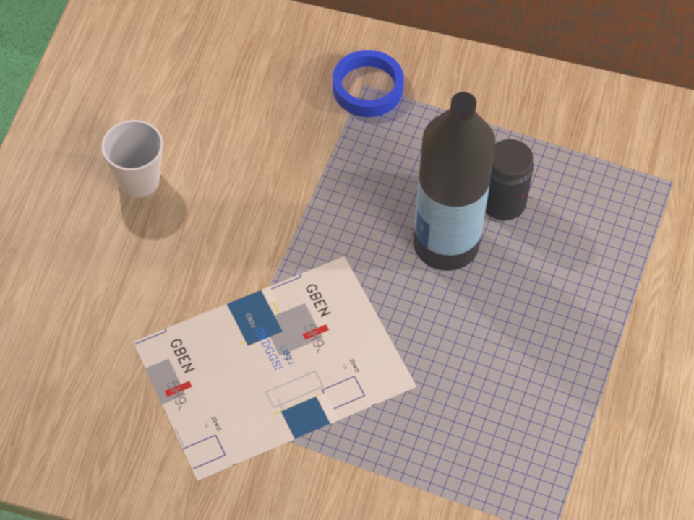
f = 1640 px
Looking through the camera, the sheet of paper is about 2.1m away.
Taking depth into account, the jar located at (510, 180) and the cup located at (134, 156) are 0.5m apart.
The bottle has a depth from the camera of 2.0m.
